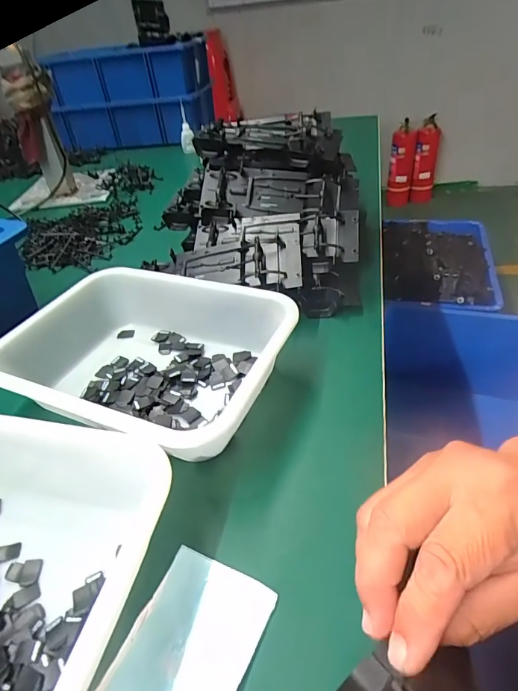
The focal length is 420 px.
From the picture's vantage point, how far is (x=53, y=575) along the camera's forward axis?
0.894 feet

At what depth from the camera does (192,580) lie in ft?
0.864

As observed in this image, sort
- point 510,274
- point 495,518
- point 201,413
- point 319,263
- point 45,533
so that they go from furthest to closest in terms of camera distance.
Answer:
1. point 510,274
2. point 319,263
3. point 201,413
4. point 45,533
5. point 495,518

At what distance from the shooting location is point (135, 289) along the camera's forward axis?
45.5cm

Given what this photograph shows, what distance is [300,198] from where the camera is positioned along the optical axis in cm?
51.5

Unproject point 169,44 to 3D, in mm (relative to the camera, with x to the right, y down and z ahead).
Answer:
(-210, -709, 980)

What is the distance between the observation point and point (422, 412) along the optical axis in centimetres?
120.5

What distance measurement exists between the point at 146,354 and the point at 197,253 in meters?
0.137

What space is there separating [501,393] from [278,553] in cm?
110.7

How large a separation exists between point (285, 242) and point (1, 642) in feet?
1.331

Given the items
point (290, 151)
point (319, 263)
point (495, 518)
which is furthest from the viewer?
point (290, 151)

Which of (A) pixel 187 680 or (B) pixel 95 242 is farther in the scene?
(B) pixel 95 242

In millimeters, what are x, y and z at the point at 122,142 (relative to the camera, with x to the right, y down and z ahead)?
(-367, -546, 1121)

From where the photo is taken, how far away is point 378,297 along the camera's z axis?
0.466m

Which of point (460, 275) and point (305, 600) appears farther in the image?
point (460, 275)

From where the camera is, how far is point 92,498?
0.304 meters

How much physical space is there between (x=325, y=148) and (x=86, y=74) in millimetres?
797

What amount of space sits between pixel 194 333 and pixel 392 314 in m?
0.894

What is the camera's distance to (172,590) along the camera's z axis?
259 mm

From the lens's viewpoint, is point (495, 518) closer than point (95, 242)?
Yes

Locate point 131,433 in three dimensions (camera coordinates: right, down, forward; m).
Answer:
(-0.087, 0.060, 0.285)

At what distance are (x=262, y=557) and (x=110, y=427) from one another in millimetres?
134

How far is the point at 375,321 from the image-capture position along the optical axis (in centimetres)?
44.3
